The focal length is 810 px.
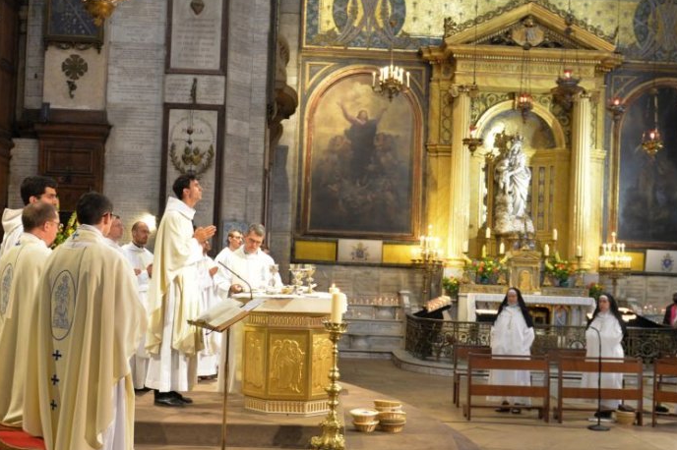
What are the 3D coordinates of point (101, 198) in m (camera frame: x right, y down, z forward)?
(-1.29, -0.14, 4.40)

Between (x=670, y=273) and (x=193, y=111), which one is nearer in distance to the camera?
(x=193, y=111)

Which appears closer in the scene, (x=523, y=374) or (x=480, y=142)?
(x=523, y=374)

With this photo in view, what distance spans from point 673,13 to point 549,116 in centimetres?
390

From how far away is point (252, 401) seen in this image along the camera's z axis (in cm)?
683

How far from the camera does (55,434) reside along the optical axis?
13.5ft

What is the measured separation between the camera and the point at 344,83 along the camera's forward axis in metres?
18.7

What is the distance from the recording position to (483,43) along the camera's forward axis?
1825cm

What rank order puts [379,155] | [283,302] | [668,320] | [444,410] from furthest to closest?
[379,155] → [668,320] → [444,410] → [283,302]

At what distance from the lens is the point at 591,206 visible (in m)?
18.3

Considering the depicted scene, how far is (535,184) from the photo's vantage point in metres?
19.0

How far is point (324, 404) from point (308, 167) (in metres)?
12.0

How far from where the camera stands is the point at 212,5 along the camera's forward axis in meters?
11.6

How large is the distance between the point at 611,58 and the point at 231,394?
1375 centimetres

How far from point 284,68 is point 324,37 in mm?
2542

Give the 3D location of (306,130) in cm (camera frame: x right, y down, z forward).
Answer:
(-73, -217, 1856)

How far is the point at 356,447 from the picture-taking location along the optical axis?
6342 millimetres

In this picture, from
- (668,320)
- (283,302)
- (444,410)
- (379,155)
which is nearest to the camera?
(283,302)

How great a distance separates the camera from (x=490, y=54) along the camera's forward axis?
18197 millimetres

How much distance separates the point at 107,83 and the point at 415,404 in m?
6.25

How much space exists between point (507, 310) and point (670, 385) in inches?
130

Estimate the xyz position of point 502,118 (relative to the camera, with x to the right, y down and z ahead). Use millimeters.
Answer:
(3792, -2464, 18805)

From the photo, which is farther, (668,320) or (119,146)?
(668,320)
